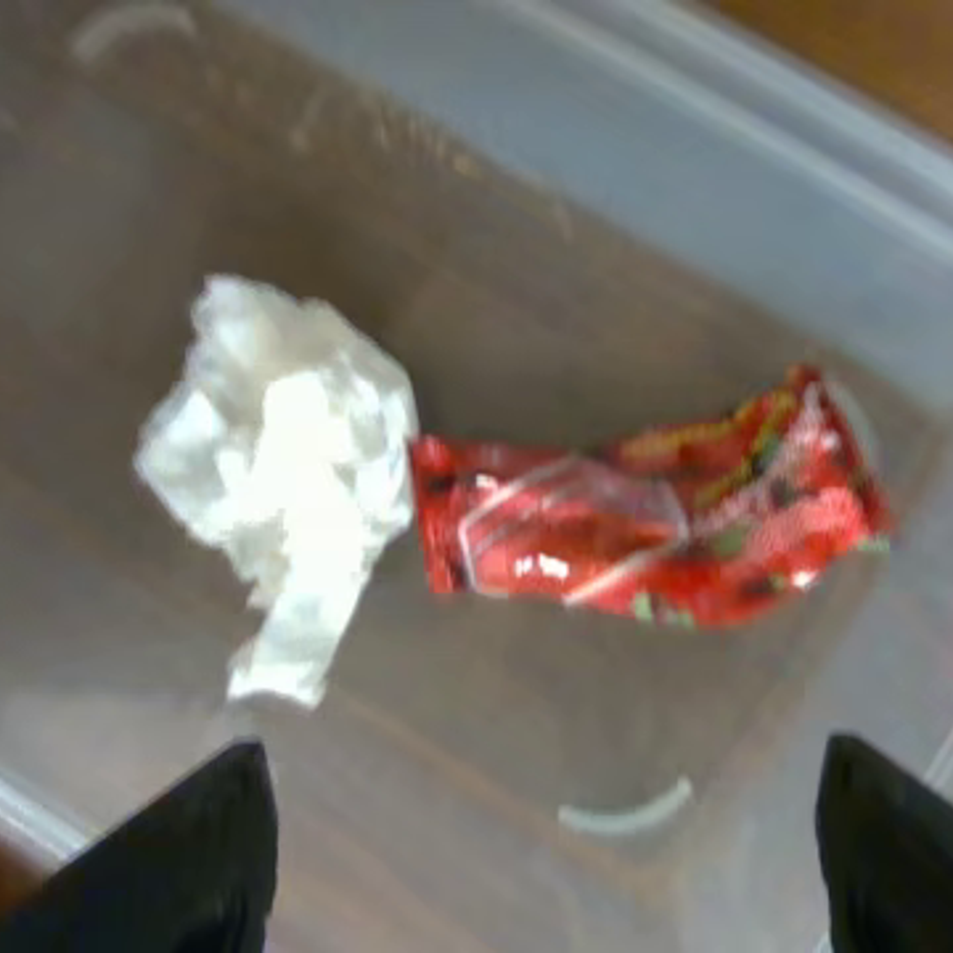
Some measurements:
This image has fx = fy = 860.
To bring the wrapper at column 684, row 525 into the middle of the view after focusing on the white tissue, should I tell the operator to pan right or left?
right

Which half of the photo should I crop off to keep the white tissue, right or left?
right

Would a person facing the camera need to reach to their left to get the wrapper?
yes

